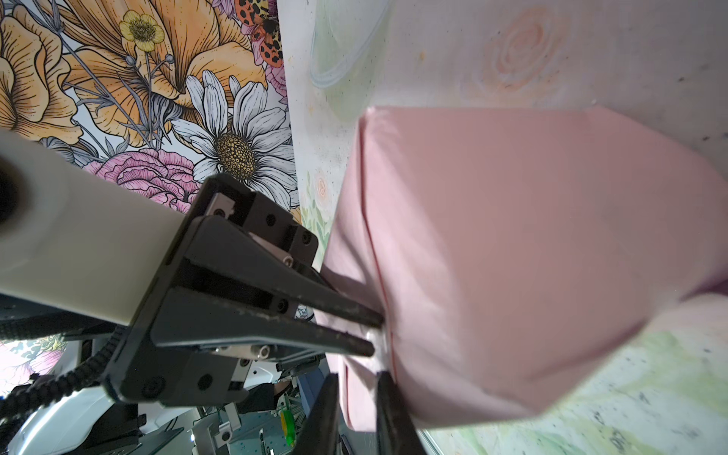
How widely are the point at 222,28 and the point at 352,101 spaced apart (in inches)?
16.71

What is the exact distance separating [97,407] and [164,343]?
0.269m

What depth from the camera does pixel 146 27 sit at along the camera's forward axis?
19.10 inches

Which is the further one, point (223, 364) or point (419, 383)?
point (223, 364)

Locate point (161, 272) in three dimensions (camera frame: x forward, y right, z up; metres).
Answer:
(0.110, -0.085, -0.013)

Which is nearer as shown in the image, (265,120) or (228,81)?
(228,81)

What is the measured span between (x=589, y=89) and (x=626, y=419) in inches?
6.61

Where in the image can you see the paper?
(532,256)

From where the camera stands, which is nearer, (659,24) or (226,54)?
(659,24)

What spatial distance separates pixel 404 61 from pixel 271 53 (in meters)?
0.496

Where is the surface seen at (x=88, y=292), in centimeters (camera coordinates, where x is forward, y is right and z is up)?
(9.3, -9.9, -1.7)

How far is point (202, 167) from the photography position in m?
0.600

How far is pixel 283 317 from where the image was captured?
8.4 cm

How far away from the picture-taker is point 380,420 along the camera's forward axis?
0.075m

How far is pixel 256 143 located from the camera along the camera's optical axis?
635 mm

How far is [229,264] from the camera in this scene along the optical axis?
0.321ft

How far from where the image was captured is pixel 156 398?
100 mm

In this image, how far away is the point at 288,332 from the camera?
82 millimetres
